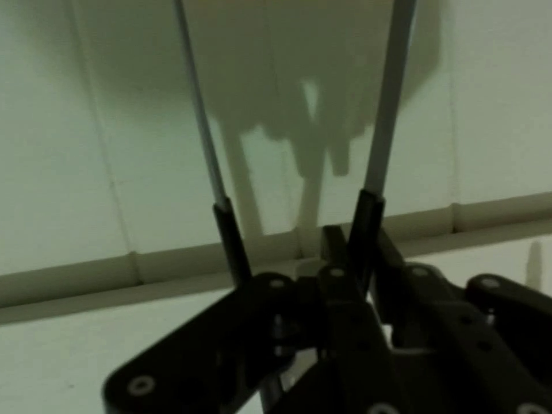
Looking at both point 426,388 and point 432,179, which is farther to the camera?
point 432,179

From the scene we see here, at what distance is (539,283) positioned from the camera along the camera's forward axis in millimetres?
212

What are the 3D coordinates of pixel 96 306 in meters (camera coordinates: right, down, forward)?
(-0.084, 0.047, 0.198)

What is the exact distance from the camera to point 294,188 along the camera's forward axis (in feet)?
0.688

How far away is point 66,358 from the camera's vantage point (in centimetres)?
19.9

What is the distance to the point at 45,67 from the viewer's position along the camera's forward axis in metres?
0.186

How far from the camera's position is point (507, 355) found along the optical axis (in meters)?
0.085

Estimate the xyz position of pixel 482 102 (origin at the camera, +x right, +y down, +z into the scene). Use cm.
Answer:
(10.1, -5.1, 20.7)

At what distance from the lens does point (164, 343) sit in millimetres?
95

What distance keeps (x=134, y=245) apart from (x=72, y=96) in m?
0.075

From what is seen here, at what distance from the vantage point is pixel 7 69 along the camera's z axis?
18.5 cm

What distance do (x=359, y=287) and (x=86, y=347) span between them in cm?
14.5

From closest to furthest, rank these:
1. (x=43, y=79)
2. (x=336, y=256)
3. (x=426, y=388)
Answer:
(x=426, y=388)
(x=336, y=256)
(x=43, y=79)

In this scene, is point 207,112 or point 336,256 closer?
point 336,256

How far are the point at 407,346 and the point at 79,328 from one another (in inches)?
6.03

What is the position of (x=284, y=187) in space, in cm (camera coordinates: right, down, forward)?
(0.4, -1.0, 20.9)

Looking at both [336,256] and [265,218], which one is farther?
[265,218]

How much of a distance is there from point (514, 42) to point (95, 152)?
205mm

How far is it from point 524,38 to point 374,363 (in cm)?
19.0

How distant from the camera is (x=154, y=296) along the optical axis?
199 millimetres

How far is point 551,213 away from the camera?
0.742ft

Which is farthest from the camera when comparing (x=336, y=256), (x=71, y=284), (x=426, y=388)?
(x=71, y=284)
